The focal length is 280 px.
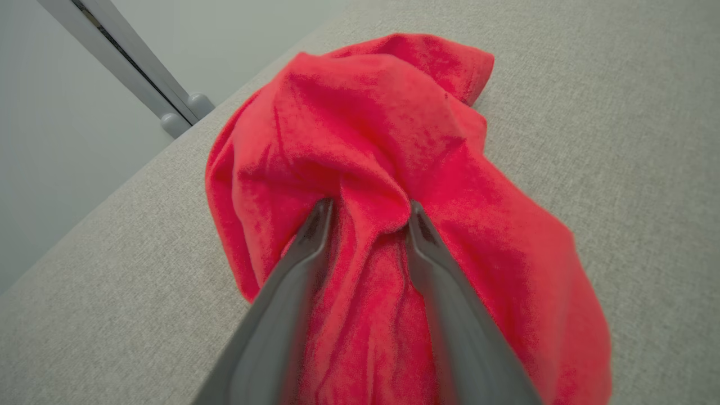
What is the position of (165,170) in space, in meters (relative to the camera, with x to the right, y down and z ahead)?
(-0.176, -0.020, 0.243)

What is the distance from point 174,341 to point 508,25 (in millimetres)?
378

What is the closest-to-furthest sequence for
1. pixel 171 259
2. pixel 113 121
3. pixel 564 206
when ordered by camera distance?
pixel 564 206, pixel 171 259, pixel 113 121

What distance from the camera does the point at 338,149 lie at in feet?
0.297

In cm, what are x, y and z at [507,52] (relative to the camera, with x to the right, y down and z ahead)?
(13.3, -12.7, 24.4)

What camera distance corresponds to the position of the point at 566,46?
23.7 cm

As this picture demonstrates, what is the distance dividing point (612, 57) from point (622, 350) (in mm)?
234

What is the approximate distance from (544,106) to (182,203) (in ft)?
0.937

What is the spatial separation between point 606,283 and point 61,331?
32.8 centimetres

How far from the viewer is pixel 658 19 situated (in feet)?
0.807

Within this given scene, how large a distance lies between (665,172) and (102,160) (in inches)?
29.94

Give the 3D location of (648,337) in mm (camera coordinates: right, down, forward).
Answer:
(135, 68, 120)

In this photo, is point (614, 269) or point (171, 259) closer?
point (614, 269)

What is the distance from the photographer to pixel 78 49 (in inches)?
16.03

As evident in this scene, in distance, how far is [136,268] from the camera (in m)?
0.184

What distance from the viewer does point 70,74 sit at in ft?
1.353

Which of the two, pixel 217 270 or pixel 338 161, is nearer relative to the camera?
pixel 338 161

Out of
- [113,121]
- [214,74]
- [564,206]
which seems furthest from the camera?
[214,74]

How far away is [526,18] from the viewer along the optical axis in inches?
10.73

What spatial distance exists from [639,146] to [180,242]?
0.318 metres

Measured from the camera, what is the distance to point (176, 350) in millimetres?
147

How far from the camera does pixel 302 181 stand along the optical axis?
0.096 metres

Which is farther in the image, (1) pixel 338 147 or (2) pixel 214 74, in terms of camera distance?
(2) pixel 214 74
